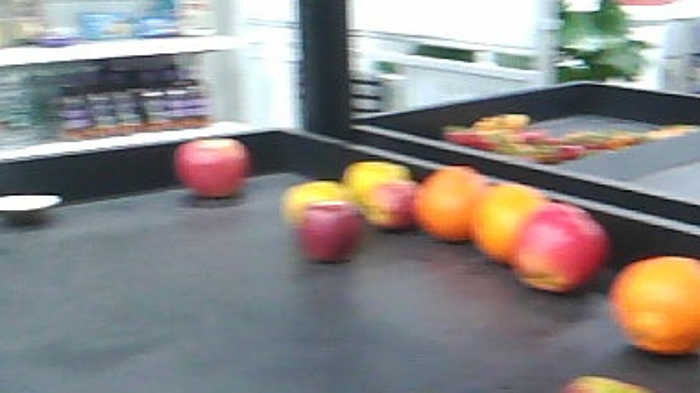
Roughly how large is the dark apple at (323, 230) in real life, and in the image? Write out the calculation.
True size: about 7.9 cm
Opposite edges: (296, 230), (362, 230)
Size in pixels = 362 - 296 = 66 px
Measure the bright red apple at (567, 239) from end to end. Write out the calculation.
True size: about 9.6 cm
Opposite edges: (526, 281), (590, 217)
Size in pixels = sqrt((590 - 526)^2 + (281 - 217)^2) = 91 px
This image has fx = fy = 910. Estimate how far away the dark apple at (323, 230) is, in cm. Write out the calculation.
Distance = focal length * true size / size in pixels = 910 * 7.9 / 66 = 108.9 cm
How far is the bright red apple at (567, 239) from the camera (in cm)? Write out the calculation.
Distance = focal length * true size / size in pixels = 910 * 9.6 / 91 = 96.0 cm
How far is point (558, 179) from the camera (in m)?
1.229
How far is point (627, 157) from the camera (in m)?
1.476
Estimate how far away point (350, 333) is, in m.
0.889
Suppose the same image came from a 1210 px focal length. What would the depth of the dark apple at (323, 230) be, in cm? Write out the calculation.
Distance = focal length * true size / size in pixels = 1210 * 7.9 / 66 = 144.8 cm
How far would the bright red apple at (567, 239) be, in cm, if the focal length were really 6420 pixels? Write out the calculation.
Distance = focal length * true size / size in pixels = 6420 * 9.6 / 91 = 677.3 cm
